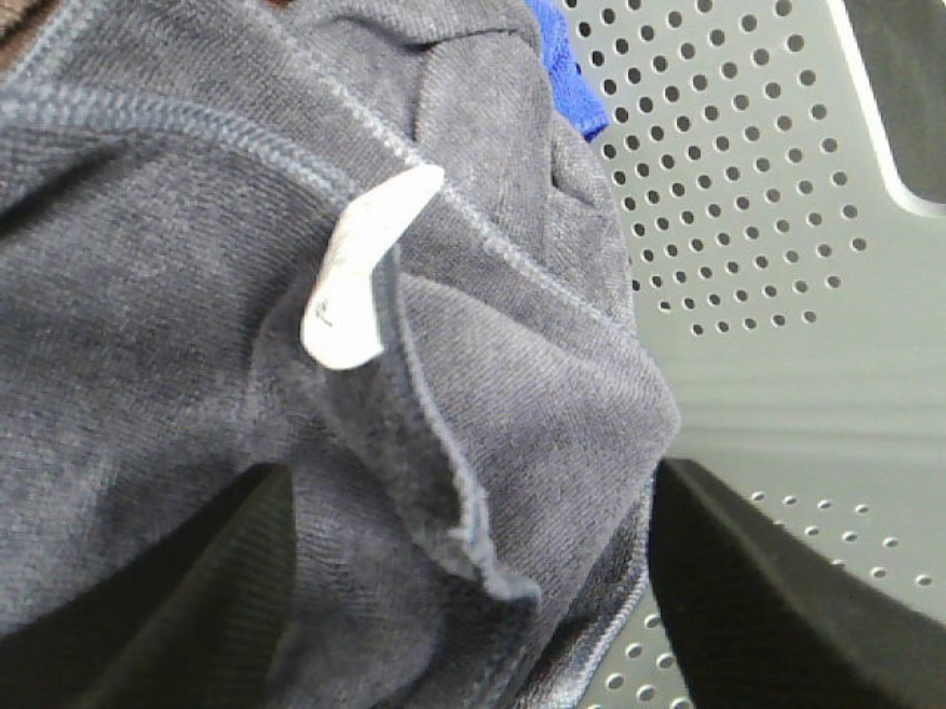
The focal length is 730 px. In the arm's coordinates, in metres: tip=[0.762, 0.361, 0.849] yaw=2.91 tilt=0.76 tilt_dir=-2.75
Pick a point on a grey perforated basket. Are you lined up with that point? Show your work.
Grey perforated basket: pixel (769, 223)
Going straight down, the gripper lands at: (364, 484)
Gap right in the image ≈ 0.144 m
Gap up in the image ≈ 0.071 m
Image right, in the arm's axes = (cos(yaw), sin(yaw)) = (cos(2.91), sin(2.91)) = (-0.973, 0.230)
Image up, in the arm's axes = (-sin(yaw), cos(yaw)) = (-0.230, -0.973)
Move = gap right · image right + gap up · image up = 0.144 · (-0.973, 0.230) + 0.071 · (-0.230, -0.973) = (-0.156, -0.036) m
Target = tip + move = (0.762, 0.361) + (-0.156, -0.036) = (0.606, 0.325) m
Length of the move = √((-0.156)² + (-0.036)²) = 0.160 m
Lined up (within 0.02 m)? 0.160 ≥ 0.02, so no
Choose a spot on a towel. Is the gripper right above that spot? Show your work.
Towel: pixel (191, 296)
Going straight down, the gripper lands at: (364, 484)
Gap right in the image ≈ -0.032 m
Gap up in the image ≈ 0.037 m
Image right, in the arm's axes = (cos(yaw), sin(yaw)) = (cos(2.91), sin(2.91)) = (-0.973, 0.230)
Image up, in the arm's axes = (-sin(yaw), cos(yaw)) = (-0.230, -0.973)
Move = gap right · image right + gap up · image up = -0.032 · (-0.973, 0.230) + 0.037 · (-0.230, -0.973) = (0.023, -0.043) m
Target = tip + move = (0.762, 0.361) + (0.023, -0.043) = (0.785, 0.318) m
Length of the move = √(0.023² + (-0.043)²) = 0.049 m
Lined up (within 0.02 m)? 0.049 ≥ 0.02, so no
